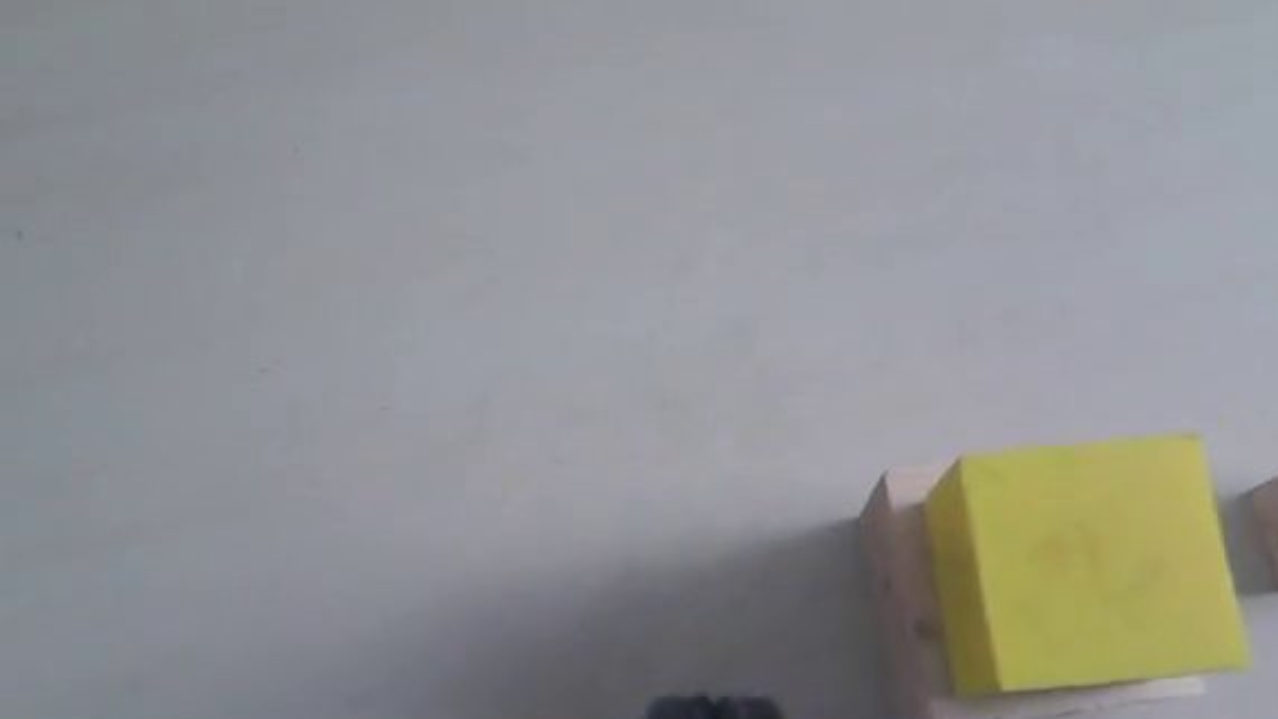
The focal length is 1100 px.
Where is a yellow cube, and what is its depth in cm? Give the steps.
Location: (1082, 567)
Opposite edges: (1070, 446), (1099, 683)
Span in pixels = √((1099 − 1070)² + (683 − 446)²) = 239 px
Real span ≈ 5.9 cm
Distance from the camera = focal length × real span ÷ span in pixels = 1100 × 5.9 ÷ 239 = 27.2 cm
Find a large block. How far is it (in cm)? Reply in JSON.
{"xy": [891, 518], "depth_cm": 33.5}
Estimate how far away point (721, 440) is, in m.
0.42
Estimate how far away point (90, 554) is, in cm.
42.2
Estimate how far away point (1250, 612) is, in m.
0.40
